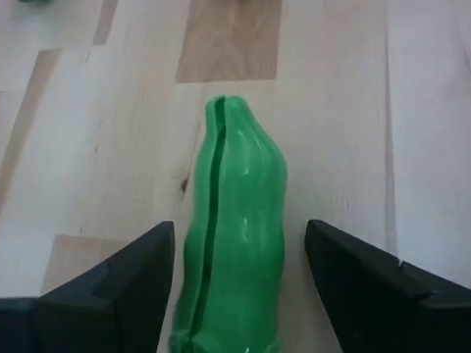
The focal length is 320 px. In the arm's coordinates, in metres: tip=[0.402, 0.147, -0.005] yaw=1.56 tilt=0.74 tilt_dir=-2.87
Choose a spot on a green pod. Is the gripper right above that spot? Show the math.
Green pod: at (234, 212)
Spot straight below the gripper: (243, 232)
Gap right in the picture ≈ 0.001 m
Gap up in the picture ≈ 0.003 m
Picture right, in the arm's axes = (cos(yaw), sin(yaw)) = (cos(1.56), sin(1.56)) = (0.011, 1.000)
Picture up, in the arm's axes = (-sin(yaw), cos(yaw)) = (-1.000, 0.011)
Move = gap right * picture right + gap up * picture up = 0.001 * (0.011, 1.000) + 0.003 * (-1.000, 0.011) = (-0.003, 0.001) m
New position = tip + move = (0.402, 0.147) + (-0.003, 0.001) = (0.399, 0.148) m
Length of the move = sqrt((-0.003)^2 + 0.001^2) = 0.003 m
Lined up (within 0.02 m)? 0.003 < 0.02, so yes
